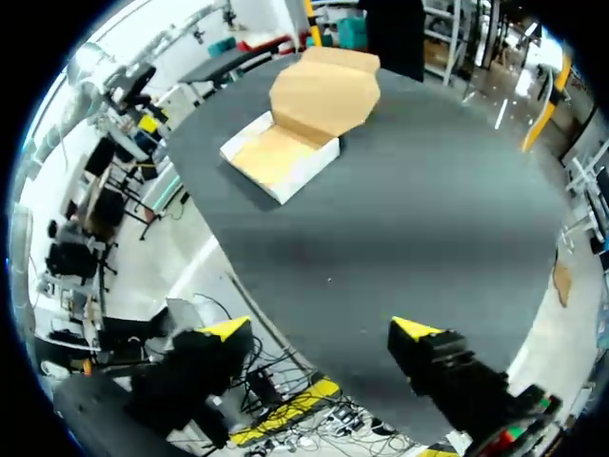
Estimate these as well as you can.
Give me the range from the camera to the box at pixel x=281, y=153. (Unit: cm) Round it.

~36 cm

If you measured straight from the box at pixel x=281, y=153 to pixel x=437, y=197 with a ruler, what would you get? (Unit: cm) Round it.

~30 cm

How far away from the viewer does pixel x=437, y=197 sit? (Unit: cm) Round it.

~28 cm

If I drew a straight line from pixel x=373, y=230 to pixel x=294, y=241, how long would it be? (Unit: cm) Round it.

~12 cm

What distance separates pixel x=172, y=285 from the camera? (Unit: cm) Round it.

~121 cm

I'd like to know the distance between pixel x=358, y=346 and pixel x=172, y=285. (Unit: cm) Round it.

~152 cm

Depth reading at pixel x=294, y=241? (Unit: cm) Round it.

~30 cm

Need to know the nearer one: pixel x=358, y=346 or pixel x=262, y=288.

Pixel x=358, y=346

